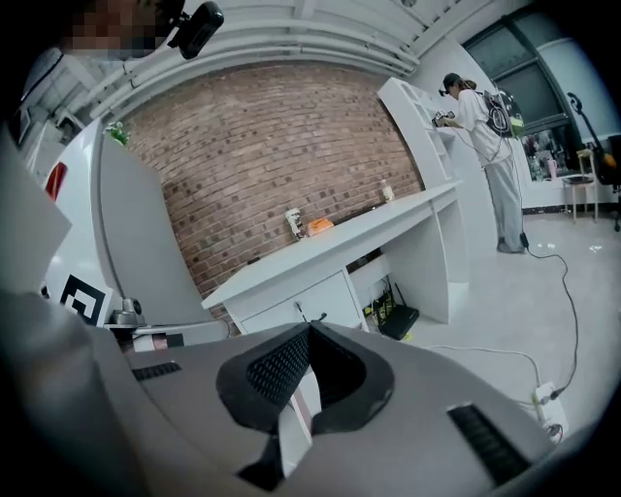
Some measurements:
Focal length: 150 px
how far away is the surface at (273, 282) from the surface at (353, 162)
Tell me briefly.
Approximately 110.6 centimetres.
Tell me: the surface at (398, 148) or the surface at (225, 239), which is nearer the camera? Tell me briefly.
The surface at (225, 239), by the look of it.
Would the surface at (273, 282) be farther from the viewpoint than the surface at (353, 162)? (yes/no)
No.
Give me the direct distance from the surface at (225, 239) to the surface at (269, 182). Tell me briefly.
roughly 44.5 centimetres
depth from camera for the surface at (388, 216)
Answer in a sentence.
It's roughly 37.6 centimetres from the lens.
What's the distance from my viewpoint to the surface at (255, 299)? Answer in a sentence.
That's 32.8 centimetres.
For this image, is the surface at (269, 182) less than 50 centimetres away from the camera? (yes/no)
No.
